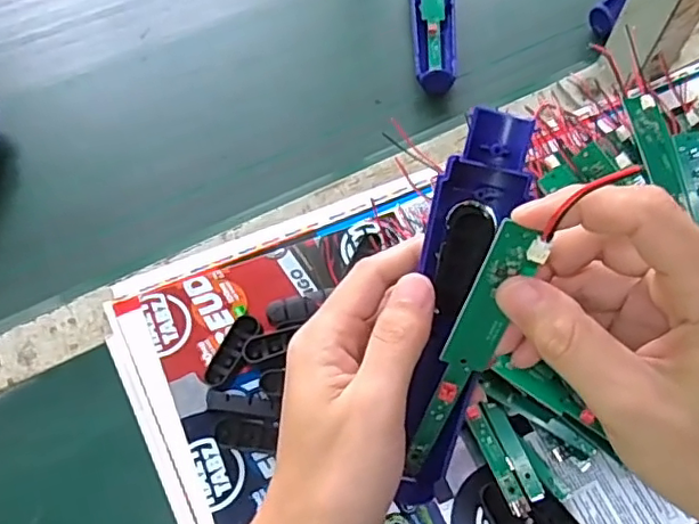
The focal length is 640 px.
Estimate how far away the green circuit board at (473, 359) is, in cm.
26.2
